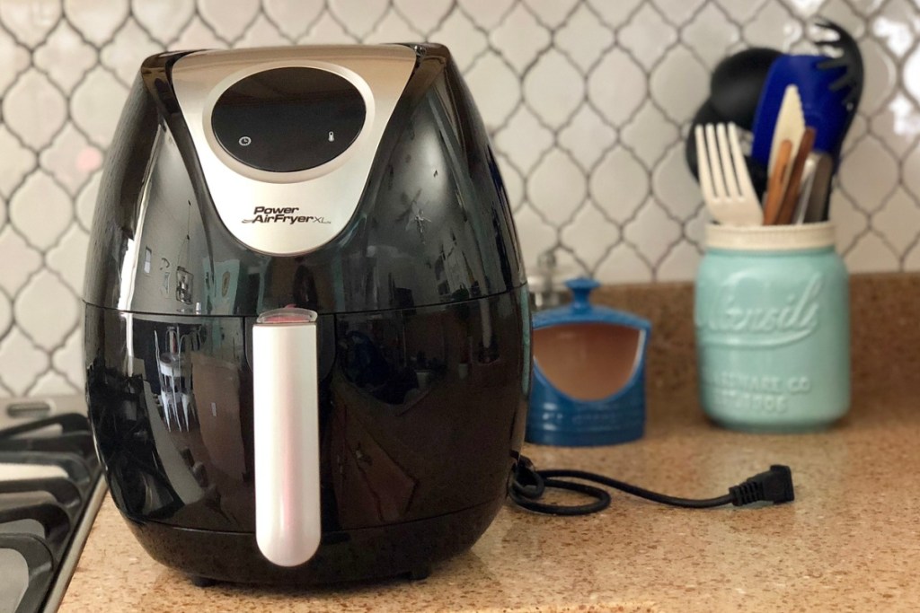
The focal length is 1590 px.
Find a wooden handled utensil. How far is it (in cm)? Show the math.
Pixel: (796, 179)
Endpoints: (782, 223), (810, 127)
Span in the image = √((810 − 782)² + (223 − 127)²) = 100 px
Real span ≈ 8.2 cm
Depth = focal length × real span / span in the image = 1590 × 8.2 / 100 = 130.4 cm
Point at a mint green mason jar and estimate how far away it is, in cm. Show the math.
Pixel: (773, 328)
Endpoints: (767, 226), (778, 430)
Span in the image = √((778 − 767)² + (430 − 226)²) = 204 px
Real span ≈ 16.9 cm
Depth = focal length × real span / span in the image = 1590 × 16.9 / 204 = 131.7 cm
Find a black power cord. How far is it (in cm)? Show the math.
Pixel: (559, 481)
Endpoints: (508, 492), (793, 492)
Span in the image = 793 − 508 = 285 px
Real span ≈ 20.4 cm
Depth = focal length × real span / span in the image = 1590 × 20.4 / 285 = 113.8 cm
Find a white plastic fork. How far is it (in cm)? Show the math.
Pixel: (726, 177)
Endpoints: (708, 124), (741, 224)
Span in the image = √((741 − 708)² + (224 − 124)²) = 105 px
Real span ≈ 8.8 cm
Depth = focal length × real span / span in the image = 1590 × 8.8 / 105 = 133.3 cm
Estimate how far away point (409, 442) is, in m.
0.98
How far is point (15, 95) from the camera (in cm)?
137.3
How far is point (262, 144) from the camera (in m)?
0.97
